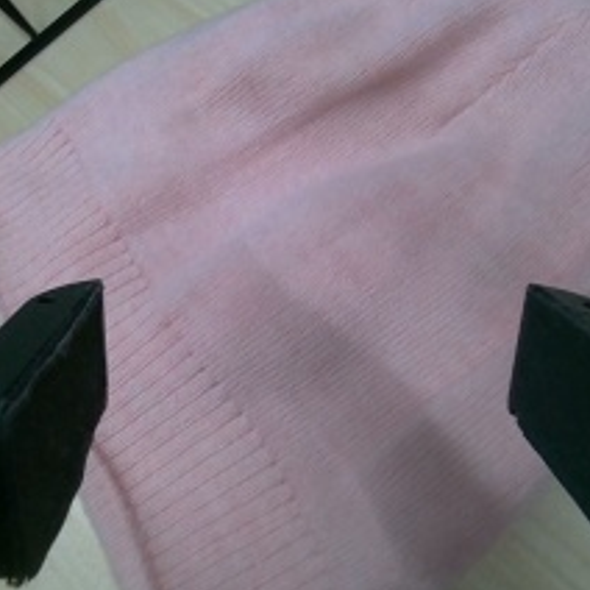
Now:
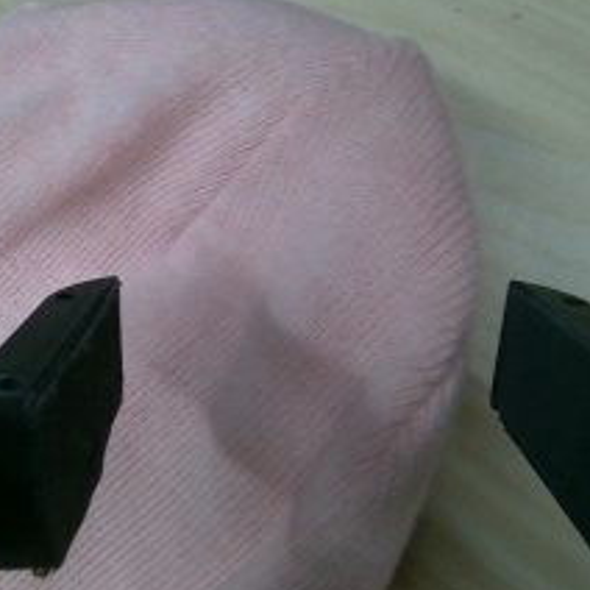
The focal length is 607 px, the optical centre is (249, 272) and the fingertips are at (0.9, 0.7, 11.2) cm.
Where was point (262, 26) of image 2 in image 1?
out of view
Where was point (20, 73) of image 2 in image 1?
out of view
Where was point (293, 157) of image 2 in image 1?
[556, 63]
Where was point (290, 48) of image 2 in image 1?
out of view
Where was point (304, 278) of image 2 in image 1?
[554, 152]
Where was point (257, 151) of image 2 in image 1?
[525, 59]
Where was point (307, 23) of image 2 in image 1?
out of view
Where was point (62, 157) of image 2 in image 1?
[374, 51]
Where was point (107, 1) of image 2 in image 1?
out of view
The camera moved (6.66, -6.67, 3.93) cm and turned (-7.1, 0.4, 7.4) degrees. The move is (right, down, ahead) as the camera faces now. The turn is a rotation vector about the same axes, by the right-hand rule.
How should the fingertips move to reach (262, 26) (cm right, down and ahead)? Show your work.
In image 1: out of view, so can't triangulate
Estimated depth ≈ 12.4 cm
Right of the camera = (x - centre x) · depth / focal length = (262 - 249) · 12.4 / 607 = 0.3 cm
Down from the camera = (y - centre y) · depth / focal length = (26 - 272) · 12.4 / 607 = -5.0 cm
From the fingertips = (right, down, depth) - fingertips = (0.3, -5.0, 12.4) - (0.9, 0.7, 11.2) = (-0.6, -5.7, 1.2) cm
Between the fingers? no
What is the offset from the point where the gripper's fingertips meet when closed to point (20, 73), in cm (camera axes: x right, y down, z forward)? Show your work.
In image 1: out of view, so can't triangulate
Estimated depth ≈ 13.6 cm
Right of the camera = (x - centre x) · depth / focal length = (20 - 249) · 13.6 / 607 = -5.1 cm
Down from the camera = (y - centre y) · depth / focal length = (73 - 272) · 13.6 / 607 = -4.5 cm
From the fingertips = (right, down, depth) - fingertips = (-5.1, -4.5, 13.6) - (0.9, 0.7, 11.2) = (-6.0, -5.2, 2.4) cm
Between the fingers? no
